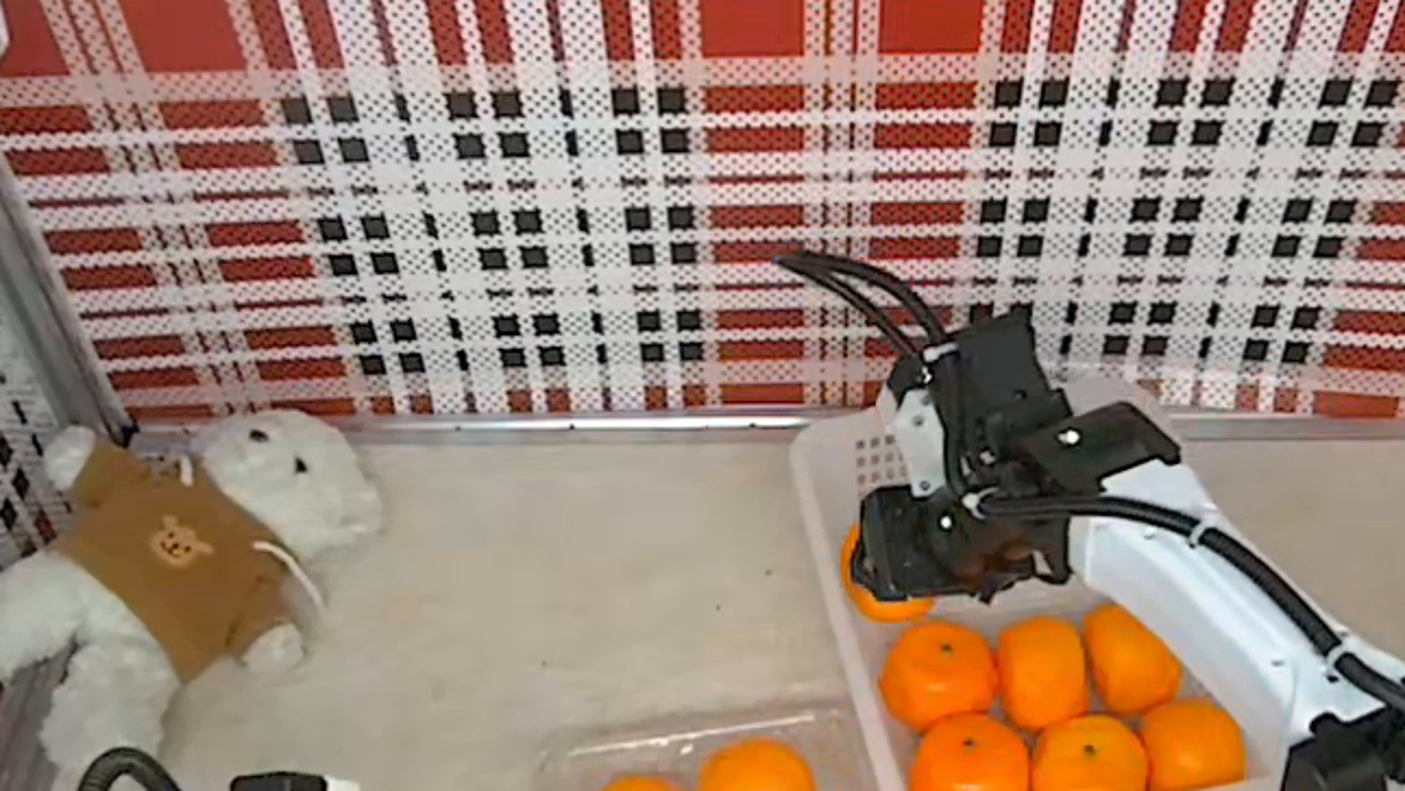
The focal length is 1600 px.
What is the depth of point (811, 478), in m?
1.066
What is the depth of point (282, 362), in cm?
124.4
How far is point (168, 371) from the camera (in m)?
1.228
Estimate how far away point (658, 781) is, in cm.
100.4
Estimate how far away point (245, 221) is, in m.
1.132
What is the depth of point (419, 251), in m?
1.165
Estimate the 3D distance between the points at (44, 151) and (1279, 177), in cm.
85.2
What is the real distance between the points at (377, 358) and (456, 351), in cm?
6.1
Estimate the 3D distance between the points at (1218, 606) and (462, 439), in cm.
75.2
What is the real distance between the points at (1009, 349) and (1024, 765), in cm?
27.7
